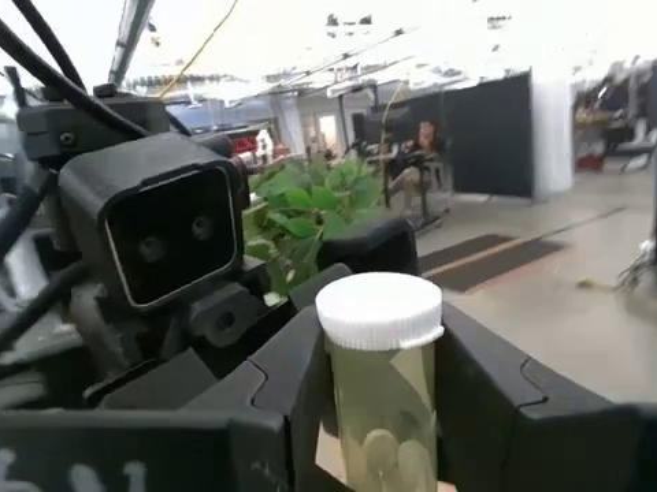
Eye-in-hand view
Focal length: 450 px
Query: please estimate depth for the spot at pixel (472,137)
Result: 5.01 m
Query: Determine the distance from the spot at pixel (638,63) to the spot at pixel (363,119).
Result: 2.81 m
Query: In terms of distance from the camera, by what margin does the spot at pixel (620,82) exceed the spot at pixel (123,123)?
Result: 4.37 m
